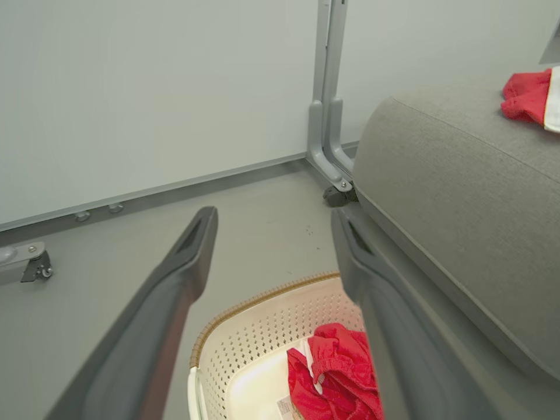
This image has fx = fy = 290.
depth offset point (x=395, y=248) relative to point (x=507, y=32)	-241mm
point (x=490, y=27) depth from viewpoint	899mm
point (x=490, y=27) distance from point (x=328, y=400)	1160mm
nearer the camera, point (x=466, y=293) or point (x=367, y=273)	Point (x=367, y=273)
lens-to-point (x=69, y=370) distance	484mm
